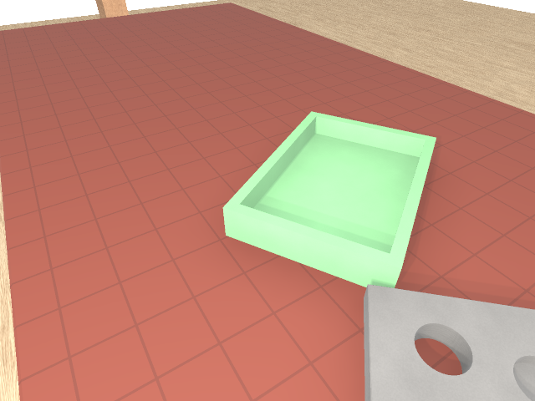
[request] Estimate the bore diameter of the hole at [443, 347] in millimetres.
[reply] Around 27mm
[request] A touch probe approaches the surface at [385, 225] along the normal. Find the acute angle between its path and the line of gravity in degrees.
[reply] Around 0 degrees
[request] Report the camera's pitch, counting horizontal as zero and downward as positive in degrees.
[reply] Around 39 degrees
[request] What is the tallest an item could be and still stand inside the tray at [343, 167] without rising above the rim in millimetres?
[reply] Around 18mm
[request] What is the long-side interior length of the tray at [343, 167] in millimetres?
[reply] Around 147mm
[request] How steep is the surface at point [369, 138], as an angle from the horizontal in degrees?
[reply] Around 90 degrees
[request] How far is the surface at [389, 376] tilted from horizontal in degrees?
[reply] Around 0 degrees
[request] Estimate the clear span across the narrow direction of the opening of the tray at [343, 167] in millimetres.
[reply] Around 100mm
